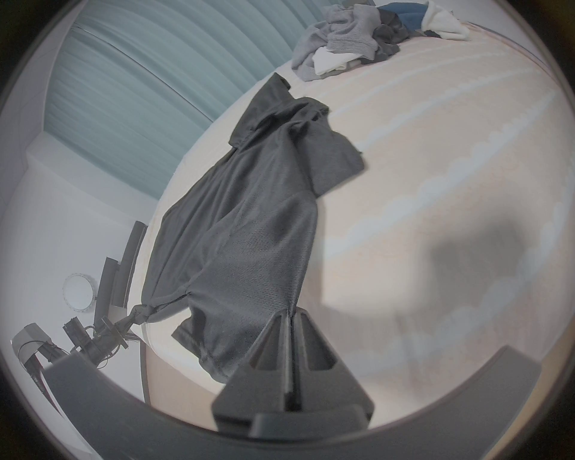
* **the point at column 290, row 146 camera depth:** 13cm.
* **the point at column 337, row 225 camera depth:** 11cm.
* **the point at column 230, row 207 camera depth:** 18cm.
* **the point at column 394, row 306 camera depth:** 7cm.
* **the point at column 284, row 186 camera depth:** 12cm.
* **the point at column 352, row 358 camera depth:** 7cm.
